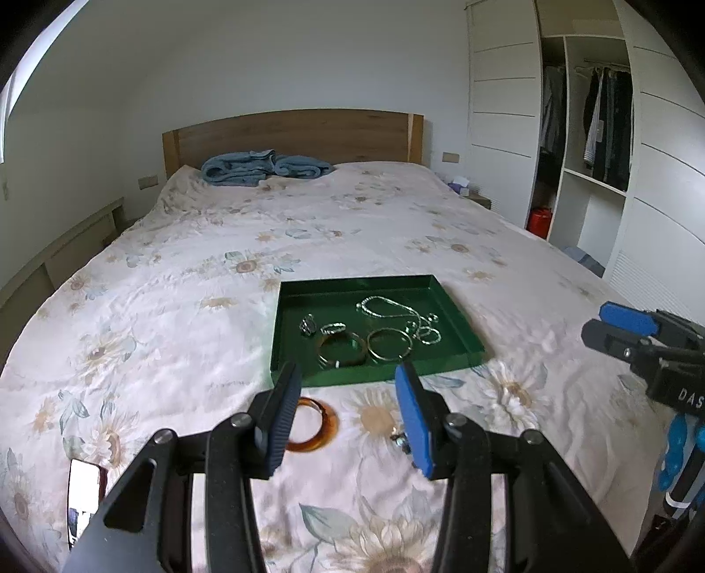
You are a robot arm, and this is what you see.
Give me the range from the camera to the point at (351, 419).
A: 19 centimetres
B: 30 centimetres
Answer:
B
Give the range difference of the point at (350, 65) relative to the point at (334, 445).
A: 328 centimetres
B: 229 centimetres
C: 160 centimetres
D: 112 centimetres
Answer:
D
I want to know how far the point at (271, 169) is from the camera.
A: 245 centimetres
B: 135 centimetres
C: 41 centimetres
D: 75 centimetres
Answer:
B
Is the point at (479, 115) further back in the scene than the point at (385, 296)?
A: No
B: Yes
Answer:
B
